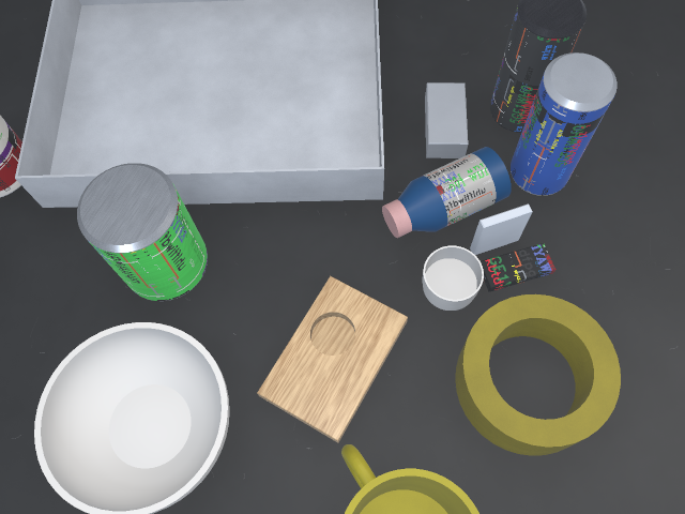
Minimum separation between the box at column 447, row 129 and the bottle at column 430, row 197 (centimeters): 1.2
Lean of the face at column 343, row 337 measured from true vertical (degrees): 90
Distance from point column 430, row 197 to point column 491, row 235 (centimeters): 5.9
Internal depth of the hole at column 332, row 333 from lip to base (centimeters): 1.2
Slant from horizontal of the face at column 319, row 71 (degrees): 0
